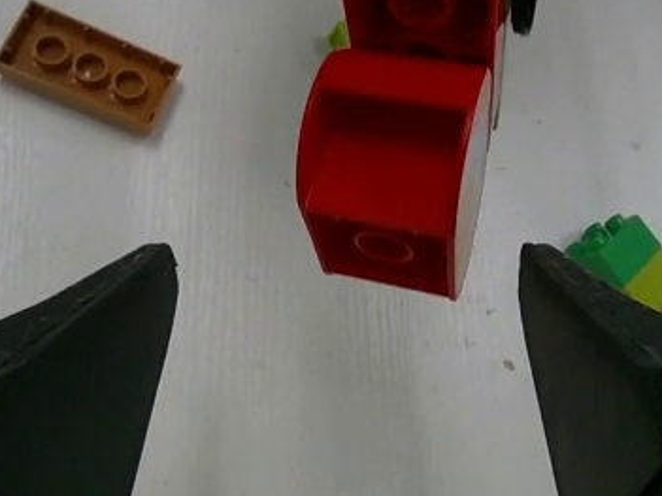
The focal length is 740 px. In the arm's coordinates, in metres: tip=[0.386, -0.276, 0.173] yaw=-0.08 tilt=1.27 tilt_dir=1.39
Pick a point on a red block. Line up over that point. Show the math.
Red block: pixel (397, 127)
Spot straight below the gripper: (319, 280)
Error right in the image ≈ 0.005 m
Error up in the image ≈ 0.022 m
Image right, in the arm's axes = (cos(yaw), sin(yaw)) = (cos(-0.08), sin(-0.08)) = (0.997, -0.080)
Image up, in the arm's axes = (-sin(yaw), cos(yaw)) = (0.080, 0.997)
Move = error right * image right + error up * image up = 0.005 * (0.997, -0.080) + 0.022 * (0.080, 0.997) = (0.007, 0.022) m
Target = tip + move = (0.386, -0.276) + (0.007, 0.022) = (0.393, -0.254) m
Distance to move = sqrt(0.007^2 + 0.022^2) = 0.023 m
Lined up before moving (within 0.02 m)? 0.023 >= 0.02, so no
